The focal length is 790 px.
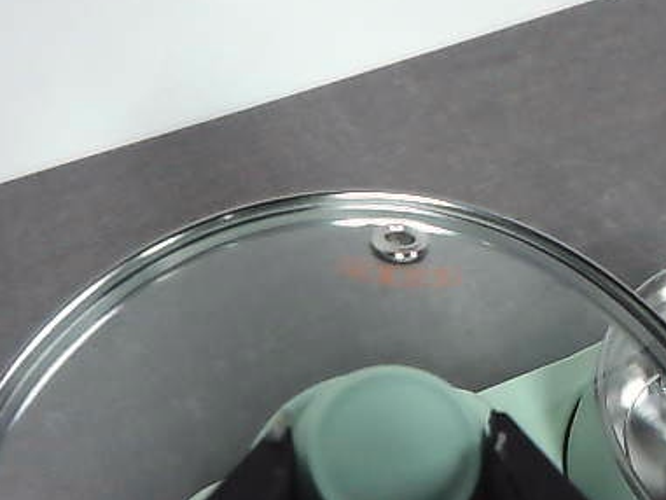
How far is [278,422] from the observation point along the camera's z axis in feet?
0.453

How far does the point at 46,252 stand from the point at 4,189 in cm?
7.2

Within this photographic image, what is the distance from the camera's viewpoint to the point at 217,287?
0.592ft

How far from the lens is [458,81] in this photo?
2.093ft

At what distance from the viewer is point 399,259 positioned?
7.40 inches

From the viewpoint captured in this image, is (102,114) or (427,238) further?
(102,114)

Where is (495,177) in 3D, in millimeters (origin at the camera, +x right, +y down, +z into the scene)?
(119, -53, 574)

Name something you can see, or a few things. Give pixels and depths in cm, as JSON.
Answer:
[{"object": "lid", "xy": [170, 362], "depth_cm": 17.5}]

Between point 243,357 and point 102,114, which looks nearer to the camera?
point 243,357

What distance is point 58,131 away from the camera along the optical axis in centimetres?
58.5

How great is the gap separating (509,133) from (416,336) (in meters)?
0.439

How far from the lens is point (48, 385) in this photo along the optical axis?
165 millimetres

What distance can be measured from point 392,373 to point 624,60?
599 millimetres

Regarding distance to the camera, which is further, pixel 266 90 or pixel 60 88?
pixel 266 90

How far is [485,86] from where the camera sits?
2.074 ft

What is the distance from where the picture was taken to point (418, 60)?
0.655 m

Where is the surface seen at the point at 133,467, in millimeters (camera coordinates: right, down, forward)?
(-41, 45, 167)

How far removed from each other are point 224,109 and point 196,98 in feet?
0.087
